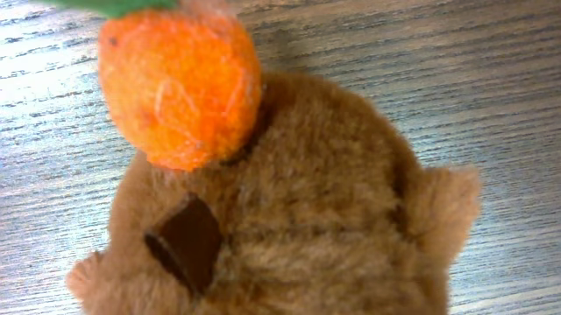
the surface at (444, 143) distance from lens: 3.5 inches
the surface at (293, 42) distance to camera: 2.9 inches
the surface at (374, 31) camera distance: 2.9 inches
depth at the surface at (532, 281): 4.5 inches
